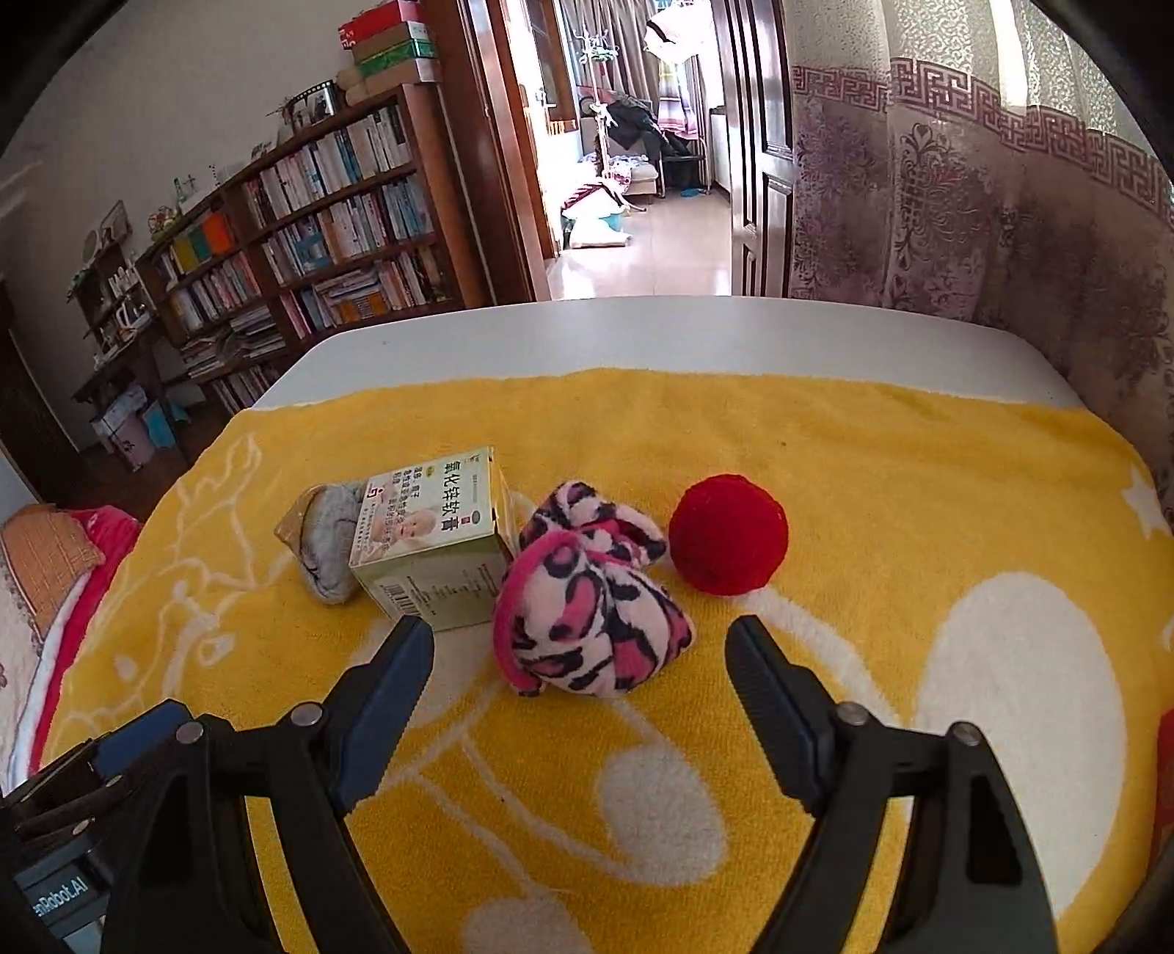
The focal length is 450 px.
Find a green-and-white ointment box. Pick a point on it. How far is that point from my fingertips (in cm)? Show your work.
Where the fingertips would meet: pixel (581, 626), depth ≈ 12.9 cm
Green-and-white ointment box: pixel (434, 540), depth ≈ 13.0 cm
Forward = object depth - fingertip depth = 13.0 - 12.9 = 0.1 cm
Right of the fingertips ≈ -4.4 cm
Down from the fingertips ≈ -2.5 cm
Total distance = √(forward² + right² + down²) = √(0.1² + (-4.4)² + (-2.5)²) = 5.1 cm
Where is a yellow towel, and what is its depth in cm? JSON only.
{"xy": [881, 529], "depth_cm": 15.6}
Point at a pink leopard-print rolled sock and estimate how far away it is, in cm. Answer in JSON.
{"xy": [591, 610], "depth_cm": 11.1}
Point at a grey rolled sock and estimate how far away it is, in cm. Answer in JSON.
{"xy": [331, 540], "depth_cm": 15.4}
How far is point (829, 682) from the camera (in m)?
0.120
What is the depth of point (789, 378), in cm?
23.6
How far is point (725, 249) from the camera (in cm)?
232.2
